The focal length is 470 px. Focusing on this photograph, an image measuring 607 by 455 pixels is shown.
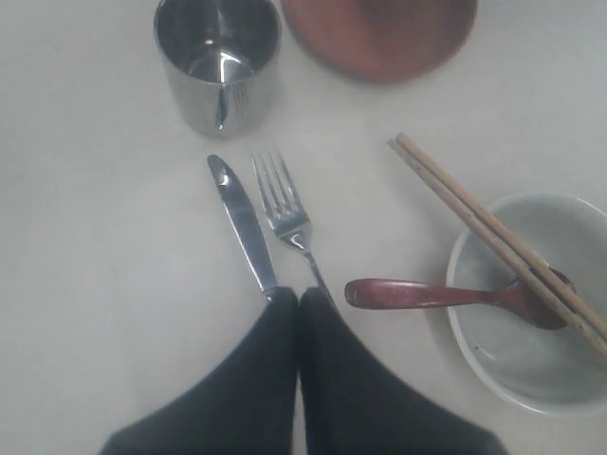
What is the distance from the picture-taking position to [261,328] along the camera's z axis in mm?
92

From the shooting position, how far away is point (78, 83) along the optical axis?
1.094 feet

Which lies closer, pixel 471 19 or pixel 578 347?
pixel 578 347

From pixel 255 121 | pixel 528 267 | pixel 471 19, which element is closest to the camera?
pixel 528 267

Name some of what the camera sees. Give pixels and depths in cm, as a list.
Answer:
- knife (243,225): 31.6 cm

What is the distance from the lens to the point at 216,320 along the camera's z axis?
298mm

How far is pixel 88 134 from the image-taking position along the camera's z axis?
324 mm

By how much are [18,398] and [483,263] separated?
0.299m

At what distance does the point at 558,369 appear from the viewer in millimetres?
300

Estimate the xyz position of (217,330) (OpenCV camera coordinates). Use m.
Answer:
(-0.053, 0.079, 0.297)

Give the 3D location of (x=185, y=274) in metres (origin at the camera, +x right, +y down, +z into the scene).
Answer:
(-0.076, 0.044, 0.304)

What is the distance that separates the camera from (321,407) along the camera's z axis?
6.8 cm

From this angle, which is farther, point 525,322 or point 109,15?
point 109,15

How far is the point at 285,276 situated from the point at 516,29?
0.284m

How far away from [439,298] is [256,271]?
117mm

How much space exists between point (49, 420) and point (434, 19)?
38.7cm

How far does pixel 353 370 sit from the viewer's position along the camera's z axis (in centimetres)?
7.7

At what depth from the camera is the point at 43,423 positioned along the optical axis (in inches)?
10.65
